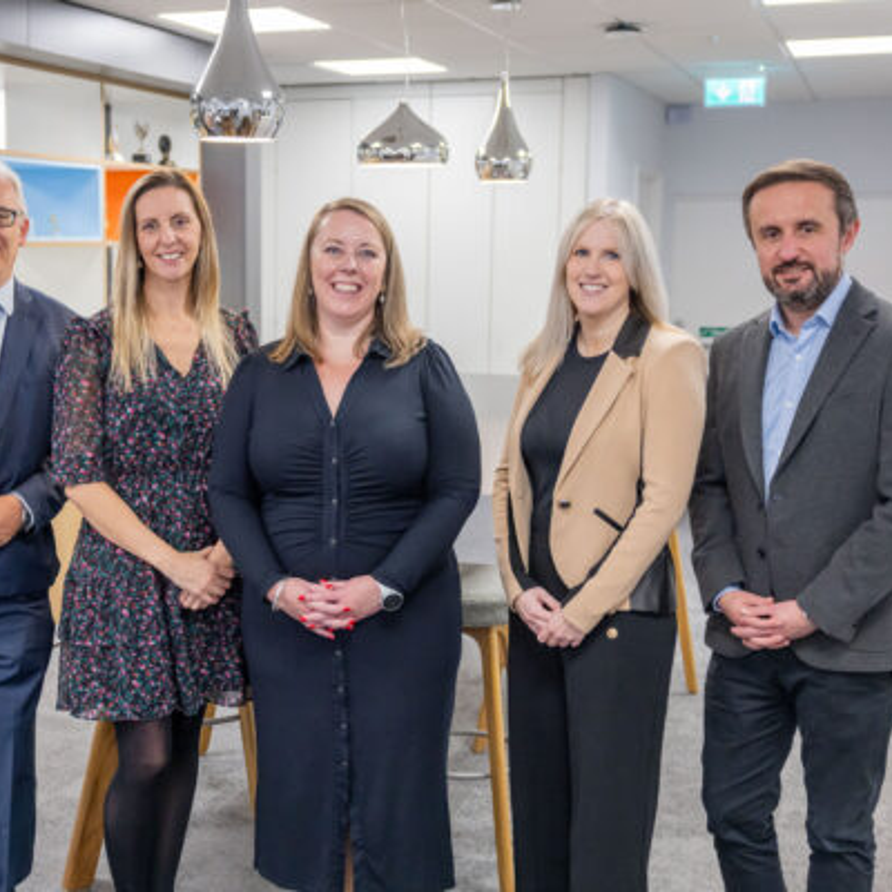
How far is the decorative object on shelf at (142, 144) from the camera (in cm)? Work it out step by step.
Edges: (141, 121), (141, 163)
Actual span ~ 20.3 cm
Apparent span = 163 - 121 = 42 px
Focal length ~ 1300 px
Depth = focal length * actual span / apparent span = 1300 * 20.3 / 42 = 628.3 cm
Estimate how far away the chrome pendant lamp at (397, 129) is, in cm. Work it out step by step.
Edges: (356, 149), (449, 149)
Actual span ~ 33.4 cm
Apparent span = 449 - 356 = 93 px
Depth = focal length * actual span / apparent span = 1300 * 33.4 / 93 = 466.9 cm
